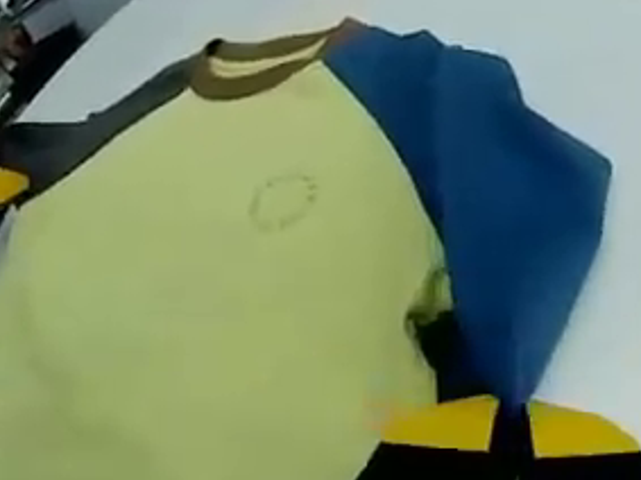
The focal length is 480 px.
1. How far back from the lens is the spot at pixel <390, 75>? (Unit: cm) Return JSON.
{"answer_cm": 23.8}
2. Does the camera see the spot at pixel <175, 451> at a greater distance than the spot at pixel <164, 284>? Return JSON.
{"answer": false}
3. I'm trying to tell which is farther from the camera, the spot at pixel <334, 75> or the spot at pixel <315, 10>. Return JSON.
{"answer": "spot at pixel <315, 10>"}
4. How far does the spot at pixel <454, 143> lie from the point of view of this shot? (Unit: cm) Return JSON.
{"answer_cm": 16.4}
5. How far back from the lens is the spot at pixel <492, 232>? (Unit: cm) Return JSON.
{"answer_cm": 13.8}
